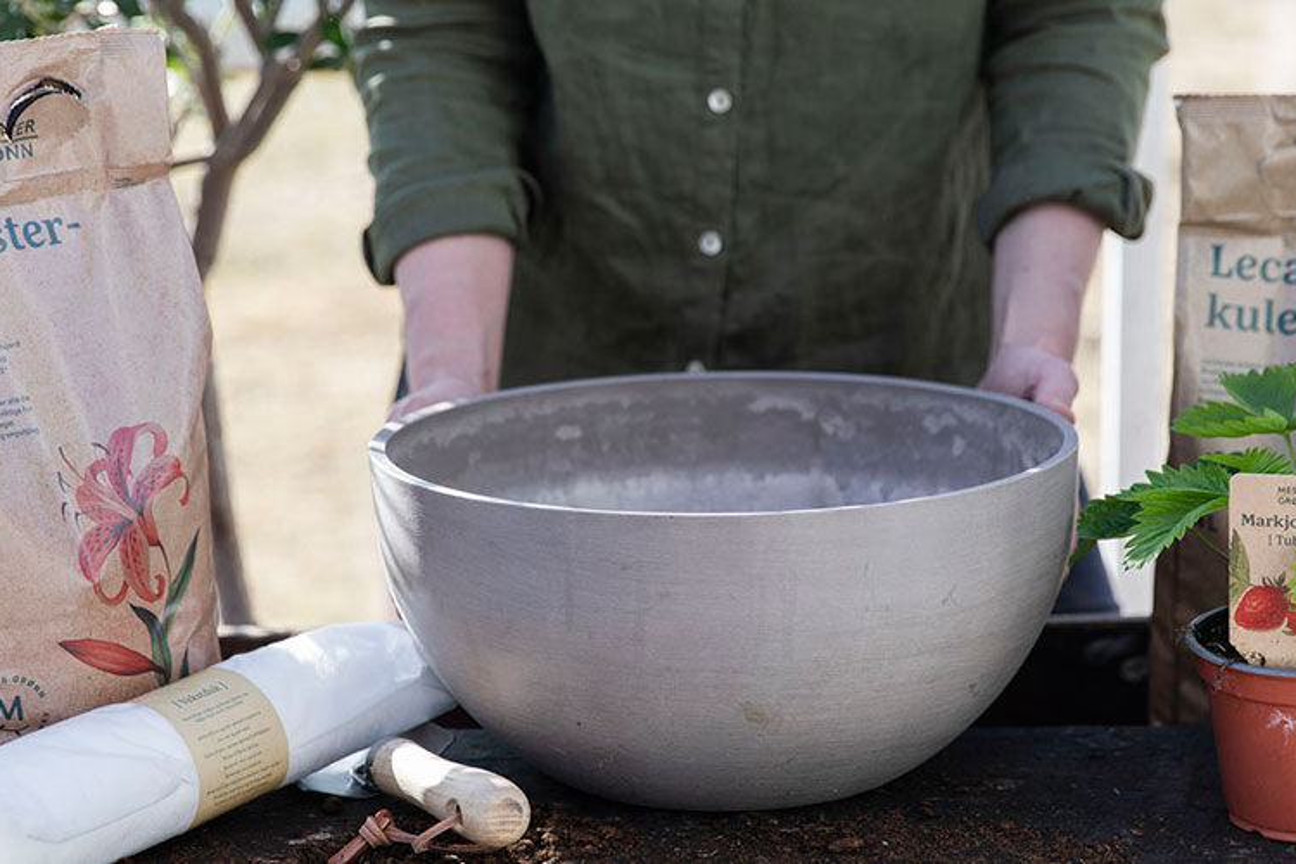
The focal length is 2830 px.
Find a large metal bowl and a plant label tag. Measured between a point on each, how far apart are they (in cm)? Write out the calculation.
Large metal bowl: at (726, 572), depth: about 114.8 cm
Plant label tag: at (1272, 564), depth: about 120.3 cm
Difference in the image plane: about 23.4 cm
Depth difference = 120.3 - 114.8 = 5.5 cm
Total distance = sqrt(difference in the image plane^2 + depth difference^2) = sqrt(23.4^2 + 5.5^2) = 24.0 cm
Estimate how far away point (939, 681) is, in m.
1.201
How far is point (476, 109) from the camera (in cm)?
158.9
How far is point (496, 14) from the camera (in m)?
1.617
